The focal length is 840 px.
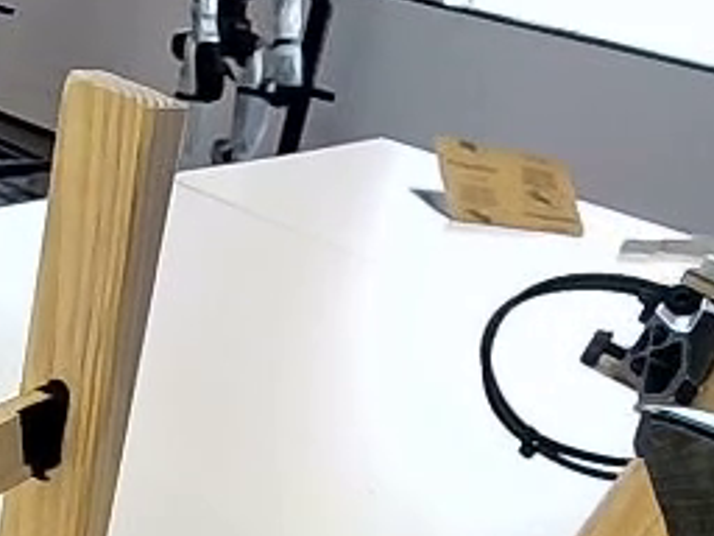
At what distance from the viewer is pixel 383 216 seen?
0.982 meters

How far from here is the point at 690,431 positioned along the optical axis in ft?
0.299

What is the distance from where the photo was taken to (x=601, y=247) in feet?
3.687

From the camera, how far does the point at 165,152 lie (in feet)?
0.650

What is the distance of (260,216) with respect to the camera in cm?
86.5

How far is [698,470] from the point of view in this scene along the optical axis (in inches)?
3.51

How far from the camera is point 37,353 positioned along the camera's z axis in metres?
0.218
